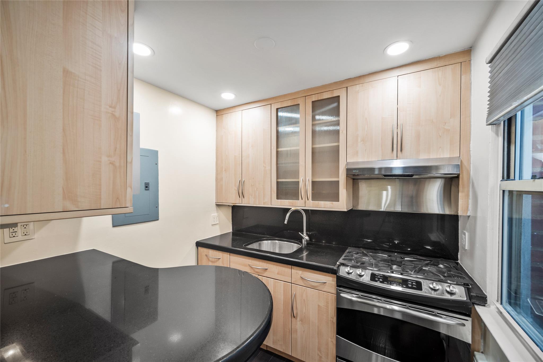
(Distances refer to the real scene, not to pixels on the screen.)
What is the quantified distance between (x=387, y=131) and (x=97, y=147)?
1736mm

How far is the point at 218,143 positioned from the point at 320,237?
4.97ft

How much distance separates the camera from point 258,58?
5.02 ft

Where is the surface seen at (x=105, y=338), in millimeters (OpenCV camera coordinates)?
(-476, 451, 639)

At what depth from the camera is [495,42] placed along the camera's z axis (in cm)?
106

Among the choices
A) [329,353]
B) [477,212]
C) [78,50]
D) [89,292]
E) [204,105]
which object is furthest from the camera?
[204,105]

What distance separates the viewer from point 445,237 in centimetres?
172

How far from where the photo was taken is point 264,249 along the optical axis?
7.91ft

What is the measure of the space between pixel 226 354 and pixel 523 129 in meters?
1.41

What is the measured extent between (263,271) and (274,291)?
0.59 feet

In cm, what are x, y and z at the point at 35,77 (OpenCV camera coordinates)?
(-66, -29, 62)

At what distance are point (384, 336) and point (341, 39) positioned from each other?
1828mm

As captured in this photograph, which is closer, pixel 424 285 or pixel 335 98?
pixel 424 285

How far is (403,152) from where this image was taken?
1.61 m

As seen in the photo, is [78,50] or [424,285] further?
[424,285]

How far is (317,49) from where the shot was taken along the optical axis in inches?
56.2

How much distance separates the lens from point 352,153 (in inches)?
70.4

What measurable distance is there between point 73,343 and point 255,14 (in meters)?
1.47

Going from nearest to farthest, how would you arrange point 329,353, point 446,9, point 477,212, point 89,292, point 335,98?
point 89,292 < point 446,9 < point 477,212 < point 329,353 < point 335,98

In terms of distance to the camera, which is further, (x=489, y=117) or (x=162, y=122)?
(x=162, y=122)

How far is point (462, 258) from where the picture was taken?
1.59 m

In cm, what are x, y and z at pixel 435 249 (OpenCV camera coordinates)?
(128, 53, 174)

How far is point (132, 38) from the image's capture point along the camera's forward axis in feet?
2.93
